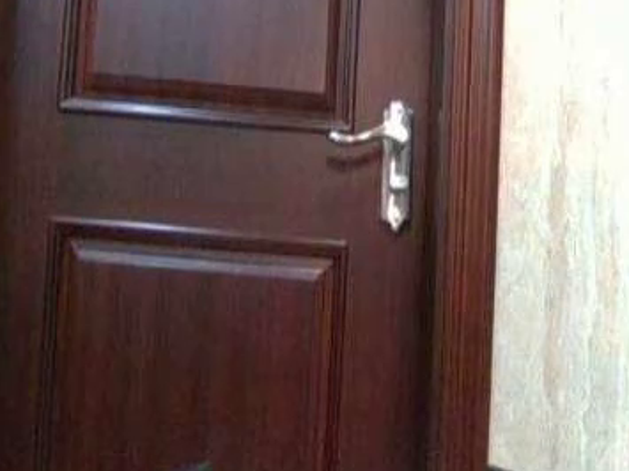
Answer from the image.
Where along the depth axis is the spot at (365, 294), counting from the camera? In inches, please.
33.3
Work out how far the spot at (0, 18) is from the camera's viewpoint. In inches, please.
34.4
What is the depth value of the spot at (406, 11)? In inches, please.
35.0
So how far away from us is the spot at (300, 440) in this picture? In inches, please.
32.6
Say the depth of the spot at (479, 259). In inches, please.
29.0
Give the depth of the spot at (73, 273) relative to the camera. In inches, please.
33.1
